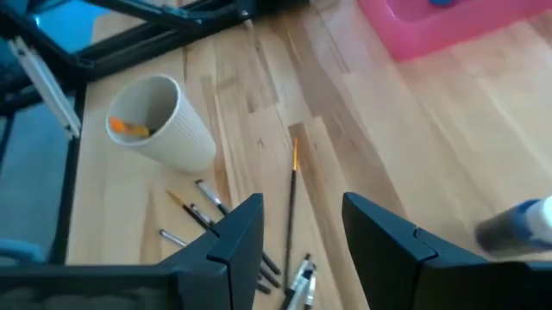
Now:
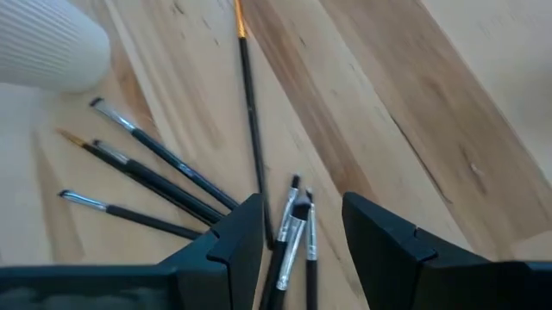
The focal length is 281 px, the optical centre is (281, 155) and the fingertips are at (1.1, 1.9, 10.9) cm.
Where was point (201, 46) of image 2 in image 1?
[269, 167]
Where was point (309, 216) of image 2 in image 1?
[311, 278]
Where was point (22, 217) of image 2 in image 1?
[125, 240]
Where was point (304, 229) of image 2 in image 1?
[306, 285]
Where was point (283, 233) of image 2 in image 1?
[293, 285]
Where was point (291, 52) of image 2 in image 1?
[318, 184]
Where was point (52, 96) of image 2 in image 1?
[169, 170]
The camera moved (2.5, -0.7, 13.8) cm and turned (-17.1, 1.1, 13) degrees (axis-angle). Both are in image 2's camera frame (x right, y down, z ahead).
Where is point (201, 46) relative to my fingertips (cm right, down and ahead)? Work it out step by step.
Match in image 1: (269, 167)
Lens distortion: small
Without the rotation = (269, 167) rotated by (17.1, -1.1, -13) degrees = (257, 85)
Parallax in x = 257 − 201 = 56 px
Pixels from centre = 257 − 281 = -24 px
Depth = (focal length × move right − pixels from centre × move ahead) / parallax = (281 × 2.5 − (-24) × 13.8) / 56 = (702.5 − (-331.2)) / 56 = 1033.7 / 56 = 18.5 cm
Right of the camera = (x − centre x) × depth / focal length = (201 − 281) × 18.5 / 281 = -5.3 cm
Down from the camera = (y − centre y) × depth / focal length = (46 − 155) × 18.5 / 281 = -7.2 cm
Offset = (right, down, depth) − fingertips = (-5.3, -7.2, 18.5) − (1.1, 1.9, 10.9) = (-6.4, -9.1, 7.6) cm
Is that point where the fingertips would close? no
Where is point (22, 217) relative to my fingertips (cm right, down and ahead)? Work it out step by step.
Match in image 1: (125, 240)
Lens distortion: small
Without the rotation = (125, 240) rotated by (17.1, -1.1, -13) degrees = (140, 186)
Parallax in x = 140 − 22 = 118 px
Pixels from centre = 140 − 281 = -141 px
Depth = (focal length × move right − pixels from centre × move ahead) / parallax = (281 × 2.5 − (-141) × 13.8) / 118 = (702.5 − (-1945.8)) / 118 = 2648.3 / 118 = 22.4 cm
Right of the camera ≈ -20.9 cm
Down from the camera ≈ 5.1 cm
Offset = (right, down, depth) − fingertips = (-20.9, 5.1, 22.4) − (1.1, 1.9, 10.9) = (-22.0, 3.2, 11.5) cm
Is that point where the fingertips would close? no
